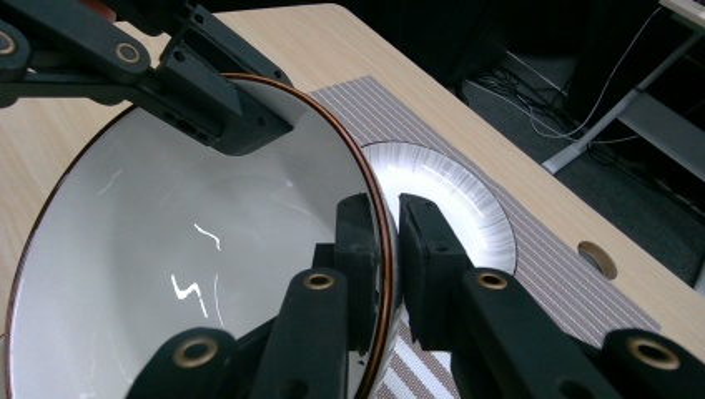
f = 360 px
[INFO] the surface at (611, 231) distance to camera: 0.4 m
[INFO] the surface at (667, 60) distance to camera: 1.4 m
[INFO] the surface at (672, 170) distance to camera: 1.8 m
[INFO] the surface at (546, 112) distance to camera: 2.0 m
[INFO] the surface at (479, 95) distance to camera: 1.9 m
